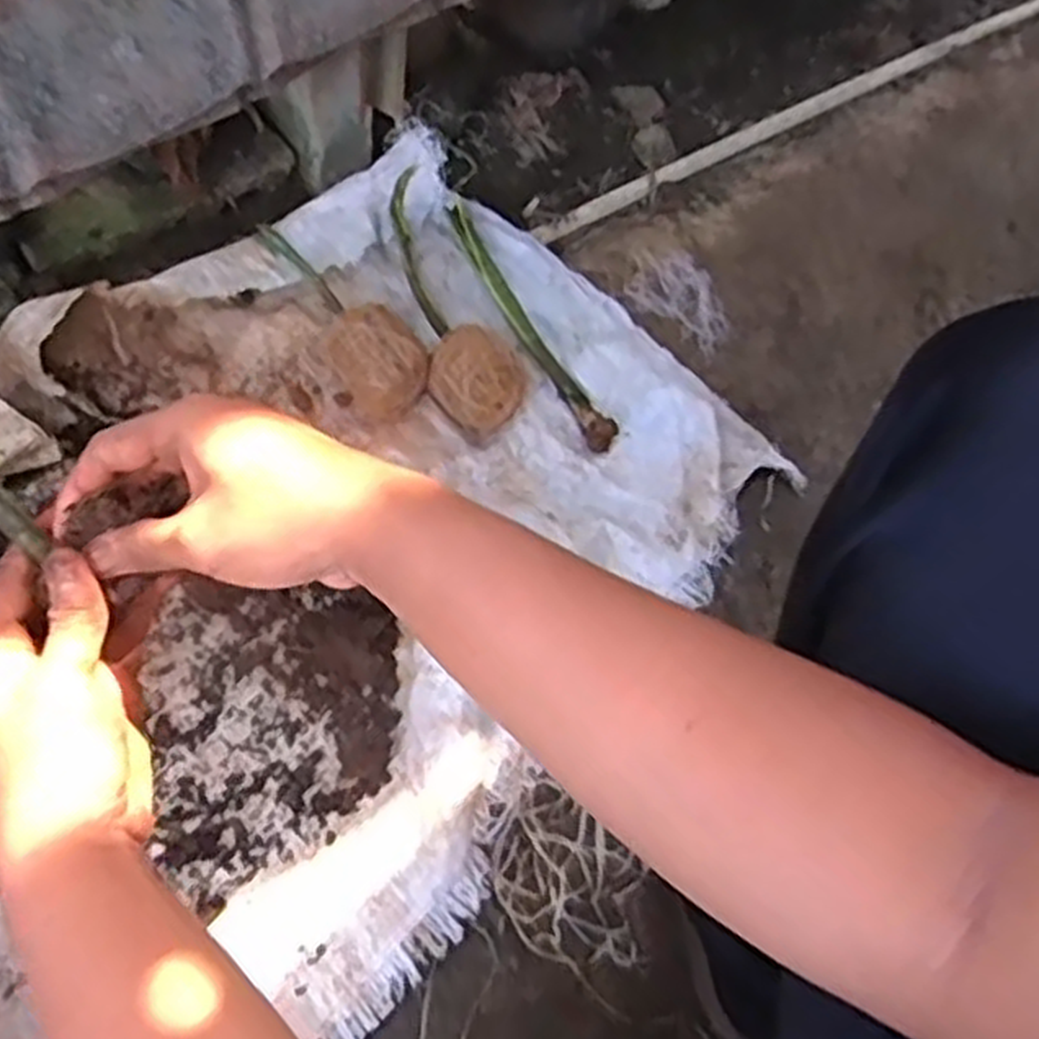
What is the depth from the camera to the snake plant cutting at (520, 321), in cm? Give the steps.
Opposite edges: (448, 203), (610, 448)
Actual size across the view ≈ 28.4 cm
Apparent size = √((610 − 448)² + (448 − 203)²) = 294 px
Focal length ≈ 1000 px
Distance = focal length × actual size / apparent size = 1000 × 28.4 / 294 = 96.6 cm
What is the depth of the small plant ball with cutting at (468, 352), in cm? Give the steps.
Opposite edges: (390, 195), (514, 415)
Actual size across the view ≈ 24.2 cm
Apparent size = √((514 − 390)² + (415 − 195)²) = 253 px
Distance = focal length × actual size / apparent size = 1000 × 24.2 / 253 = 95.7 cm
